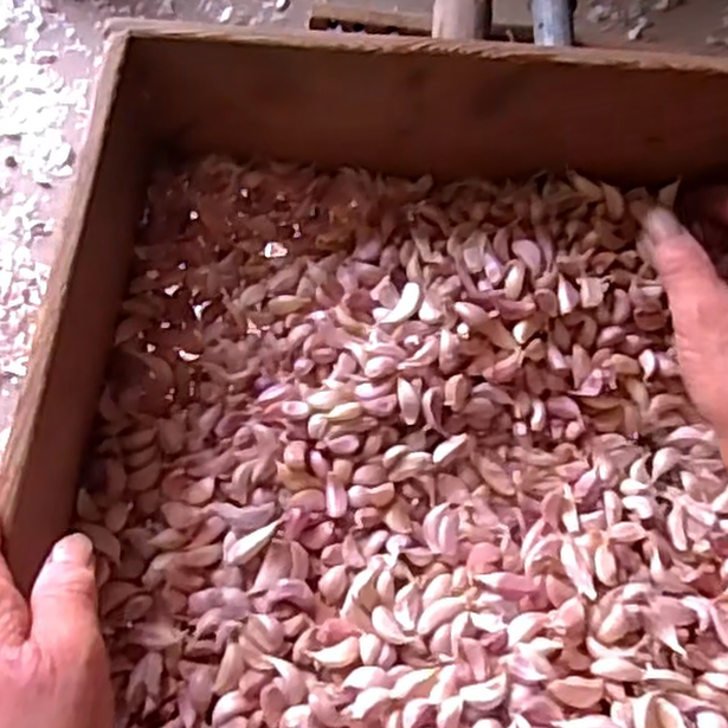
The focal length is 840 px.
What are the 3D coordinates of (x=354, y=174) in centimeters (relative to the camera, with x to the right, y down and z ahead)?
(-0.6, -11.0, 47.9)

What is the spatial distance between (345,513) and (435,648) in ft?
0.23

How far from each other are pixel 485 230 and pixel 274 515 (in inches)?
7.39

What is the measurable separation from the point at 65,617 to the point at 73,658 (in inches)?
0.80

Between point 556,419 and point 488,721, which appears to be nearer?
point 488,721

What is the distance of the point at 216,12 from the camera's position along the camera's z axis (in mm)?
897

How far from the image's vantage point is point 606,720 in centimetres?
37.5

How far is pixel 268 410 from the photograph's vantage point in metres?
0.43

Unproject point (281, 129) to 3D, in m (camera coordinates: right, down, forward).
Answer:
(-0.046, -0.129, 0.449)

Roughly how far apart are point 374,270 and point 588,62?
148 millimetres

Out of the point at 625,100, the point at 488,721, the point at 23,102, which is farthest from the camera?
the point at 23,102

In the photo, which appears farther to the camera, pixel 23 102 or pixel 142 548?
pixel 23 102

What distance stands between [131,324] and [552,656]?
0.843ft

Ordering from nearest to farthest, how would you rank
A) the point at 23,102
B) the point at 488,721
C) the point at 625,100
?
the point at 488,721
the point at 625,100
the point at 23,102

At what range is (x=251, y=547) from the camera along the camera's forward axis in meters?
0.40

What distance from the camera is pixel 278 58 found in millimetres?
400

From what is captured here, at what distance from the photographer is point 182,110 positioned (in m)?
0.43

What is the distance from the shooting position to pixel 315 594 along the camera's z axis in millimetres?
402

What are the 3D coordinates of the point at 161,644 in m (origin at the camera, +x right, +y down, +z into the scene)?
(-0.095, 0.129, 0.392)

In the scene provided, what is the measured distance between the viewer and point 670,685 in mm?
391

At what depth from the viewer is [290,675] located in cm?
38.6

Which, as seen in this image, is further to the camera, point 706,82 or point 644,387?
point 644,387

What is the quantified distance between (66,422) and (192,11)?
673 mm
